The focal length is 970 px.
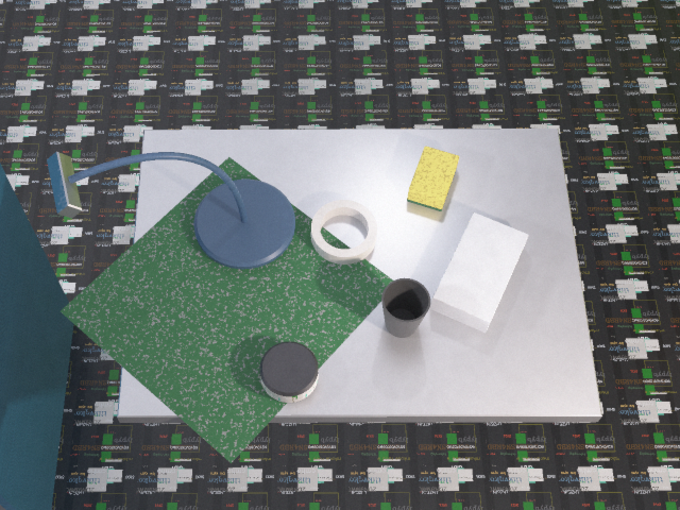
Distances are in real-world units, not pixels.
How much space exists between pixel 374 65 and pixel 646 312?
97.3 cm

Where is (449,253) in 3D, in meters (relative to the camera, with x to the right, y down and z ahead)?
(0.173, -0.003, 1.537)

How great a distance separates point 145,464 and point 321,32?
1297 mm

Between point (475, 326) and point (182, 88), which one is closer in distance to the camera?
point (475, 326)

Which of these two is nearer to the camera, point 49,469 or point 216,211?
point 216,211

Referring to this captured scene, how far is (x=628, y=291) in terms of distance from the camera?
93.36 inches

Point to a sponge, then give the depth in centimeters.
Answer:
(432, 179), 155.9 centimeters

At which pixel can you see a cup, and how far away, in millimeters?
(405, 306), 1478 millimeters

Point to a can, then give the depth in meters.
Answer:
[289,372], 1.396 meters

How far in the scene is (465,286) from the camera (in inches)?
57.72

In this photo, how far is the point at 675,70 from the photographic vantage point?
2.698m

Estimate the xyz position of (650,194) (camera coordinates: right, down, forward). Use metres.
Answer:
(0.788, -0.152, 2.504)

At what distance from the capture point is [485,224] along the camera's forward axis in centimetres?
151.8

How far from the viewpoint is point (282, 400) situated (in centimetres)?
139.9

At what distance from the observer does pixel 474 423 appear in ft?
7.223

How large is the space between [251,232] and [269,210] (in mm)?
48

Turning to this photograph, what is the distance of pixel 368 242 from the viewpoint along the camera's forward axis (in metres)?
1.514

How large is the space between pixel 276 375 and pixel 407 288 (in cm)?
23.1

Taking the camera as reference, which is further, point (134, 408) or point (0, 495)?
point (0, 495)

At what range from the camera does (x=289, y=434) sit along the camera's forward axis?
217.5 cm
